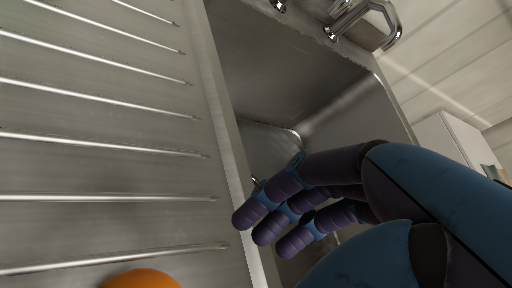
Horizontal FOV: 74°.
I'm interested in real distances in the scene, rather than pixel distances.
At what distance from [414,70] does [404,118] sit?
0.37m

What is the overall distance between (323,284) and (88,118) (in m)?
0.25

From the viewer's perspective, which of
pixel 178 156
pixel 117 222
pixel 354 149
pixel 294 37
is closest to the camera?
pixel 354 149

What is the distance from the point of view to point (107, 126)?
28.6 cm

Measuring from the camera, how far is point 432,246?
77mm

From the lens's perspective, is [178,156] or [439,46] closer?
[178,156]

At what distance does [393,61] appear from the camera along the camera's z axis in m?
1.05

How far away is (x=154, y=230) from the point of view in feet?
0.88

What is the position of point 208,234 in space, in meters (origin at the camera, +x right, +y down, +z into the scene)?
(-0.042, 0.079, 0.301)

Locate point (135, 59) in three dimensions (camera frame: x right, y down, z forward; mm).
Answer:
(-121, -85, 345)

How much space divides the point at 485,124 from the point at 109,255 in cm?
214.7

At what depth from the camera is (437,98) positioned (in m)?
1.39

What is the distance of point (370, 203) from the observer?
116 millimetres

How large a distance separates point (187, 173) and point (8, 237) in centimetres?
14.4

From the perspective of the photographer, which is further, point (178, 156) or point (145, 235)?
point (178, 156)

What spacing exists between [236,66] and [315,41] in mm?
171

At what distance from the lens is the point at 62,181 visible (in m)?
0.24

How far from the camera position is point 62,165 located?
0.806ft

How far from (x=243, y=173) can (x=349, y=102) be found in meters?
0.65

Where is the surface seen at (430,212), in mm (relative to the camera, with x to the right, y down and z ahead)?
(43, 17, 85)

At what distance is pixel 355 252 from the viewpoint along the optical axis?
8.5 centimetres

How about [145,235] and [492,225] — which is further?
[145,235]

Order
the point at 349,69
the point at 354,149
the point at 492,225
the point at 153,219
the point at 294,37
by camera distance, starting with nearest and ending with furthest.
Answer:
1. the point at 492,225
2. the point at 354,149
3. the point at 153,219
4. the point at 294,37
5. the point at 349,69
